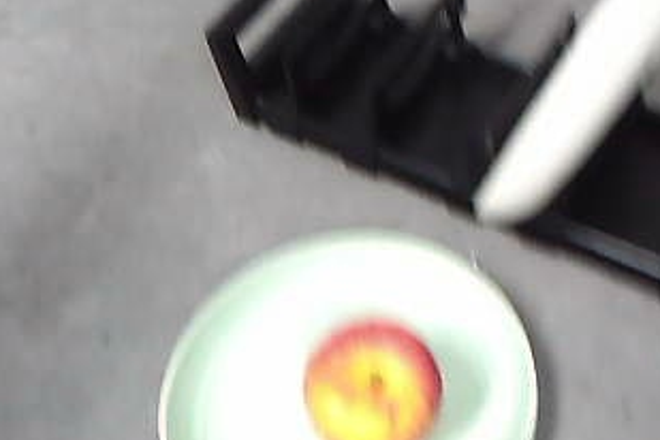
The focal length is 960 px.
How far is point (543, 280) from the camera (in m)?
0.56
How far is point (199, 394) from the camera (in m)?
0.53
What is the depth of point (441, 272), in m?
0.54
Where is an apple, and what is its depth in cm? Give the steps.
Pixel: (372, 381)
Endpoints: (304, 388), (441, 388)
Apparent size = 441 - 304 = 137 px
Real size: about 6.6 cm
Distance = focal length * real size / apparent size = 960 * 6.6 / 137 = 46.2 cm
